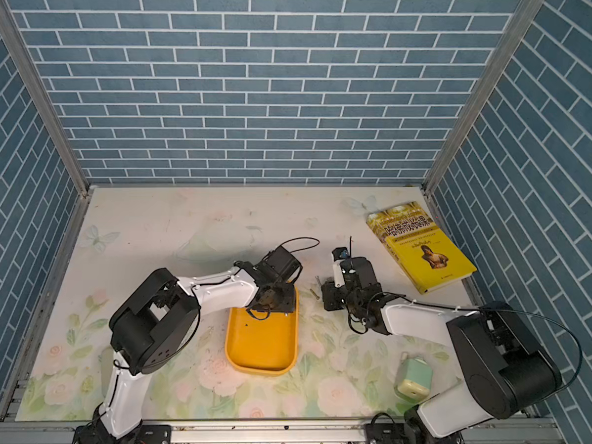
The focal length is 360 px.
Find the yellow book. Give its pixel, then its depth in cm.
(432, 261), 101.1 cm
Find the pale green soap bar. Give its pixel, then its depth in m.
(416, 383), 0.765 m
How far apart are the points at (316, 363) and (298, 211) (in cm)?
47.8
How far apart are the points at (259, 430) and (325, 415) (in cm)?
14.8
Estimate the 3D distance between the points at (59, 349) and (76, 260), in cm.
26.4
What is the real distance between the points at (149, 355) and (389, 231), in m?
0.819
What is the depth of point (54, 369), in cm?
85.5
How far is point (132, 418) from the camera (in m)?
0.632
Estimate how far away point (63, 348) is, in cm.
88.2
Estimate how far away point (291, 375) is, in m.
0.845
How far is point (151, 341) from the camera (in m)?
0.506
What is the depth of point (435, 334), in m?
0.564
